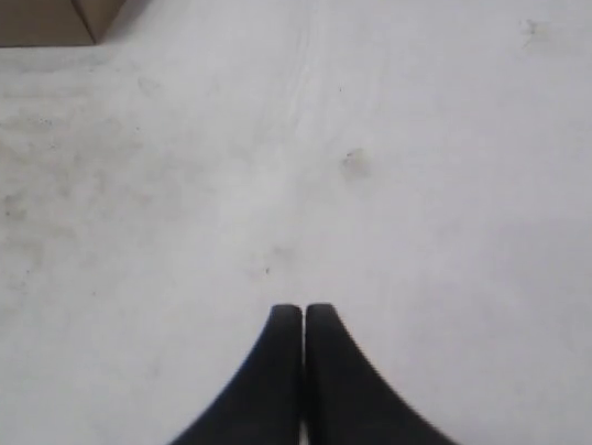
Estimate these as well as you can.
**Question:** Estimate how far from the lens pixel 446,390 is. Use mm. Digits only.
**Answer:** 196

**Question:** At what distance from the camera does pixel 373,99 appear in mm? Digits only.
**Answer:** 296

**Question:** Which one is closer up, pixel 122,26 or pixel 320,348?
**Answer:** pixel 320,348

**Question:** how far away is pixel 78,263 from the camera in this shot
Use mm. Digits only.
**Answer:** 250

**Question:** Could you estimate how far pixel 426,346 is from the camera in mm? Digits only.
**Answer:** 207

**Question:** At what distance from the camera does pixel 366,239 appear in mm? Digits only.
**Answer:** 240

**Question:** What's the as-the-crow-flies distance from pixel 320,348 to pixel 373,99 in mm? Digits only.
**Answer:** 224

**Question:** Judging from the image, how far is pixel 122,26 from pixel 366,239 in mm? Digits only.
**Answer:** 245

